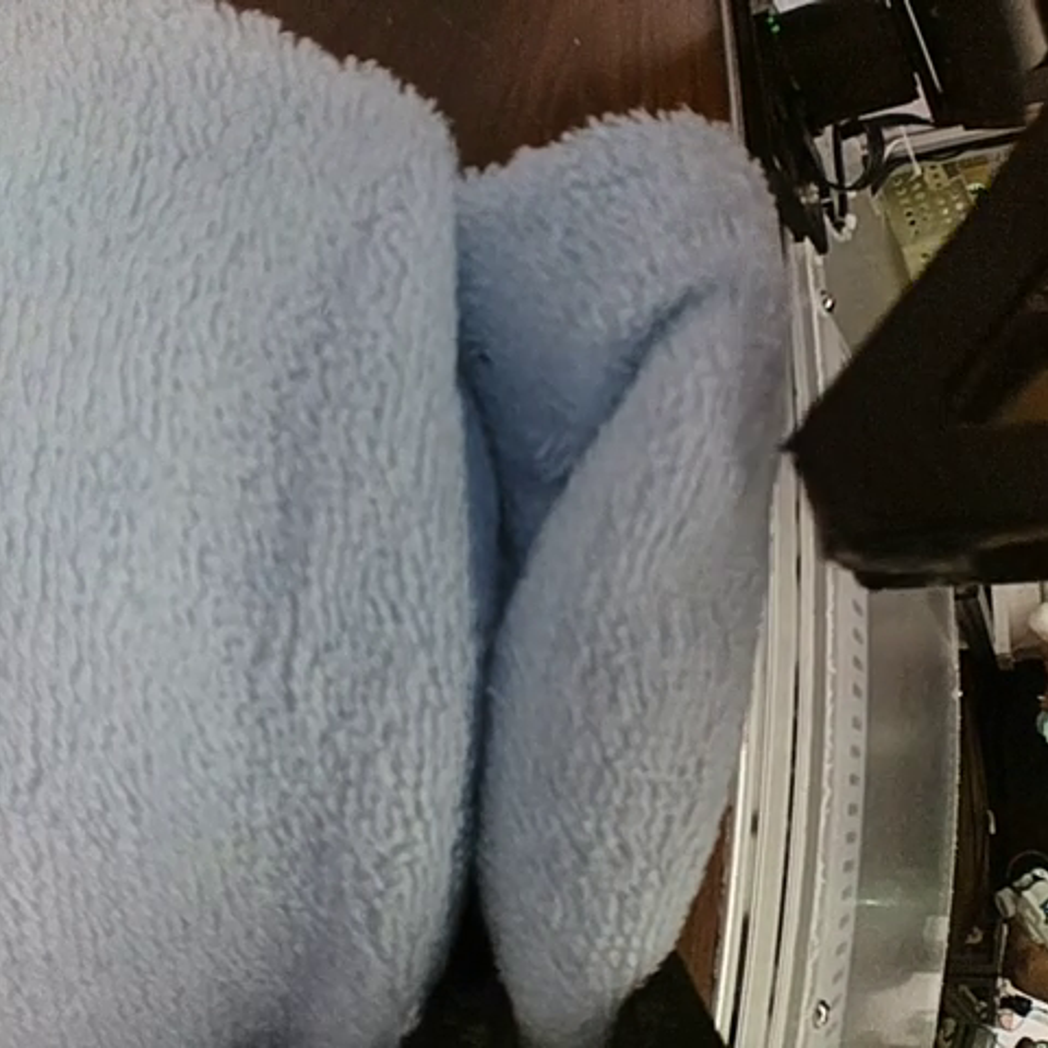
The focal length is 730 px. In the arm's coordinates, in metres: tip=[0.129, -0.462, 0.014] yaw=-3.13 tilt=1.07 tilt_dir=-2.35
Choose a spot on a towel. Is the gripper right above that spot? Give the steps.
Towel: at (621, 274)
Spot straight below the gripper: (536, 921)
Gap right in the picture ≈ -0.028 m (measured in the arm's xy plane; from this camera angle, the point appears right of the landing spot)
Gap up in the picture ≈ 0.073 m
Picture right, in the arm's axes = (cos(yaw), sin(yaw)) = (cos(-3.13), sin(-3.13)) = (-1.000, -0.012)
Picture up, in the arm's axes = (-sin(yaw), cos(yaw)) = (0.012, -1.000)
Move = gap right * picture right + gap up * picture up = -0.028 * (-1.000, -0.012) + 0.073 * (0.012, -1.000) = (0.029, -0.073) m
Goal = tip + move = (0.129, -0.462) + (0.029, -0.073) = (0.158, -0.535) m
Length of the move = sqrt(0.029^2 + (-0.073)^2) = 0.079 m
Lined up (within 0.02 m)? 0.079 >= 0.02, so no
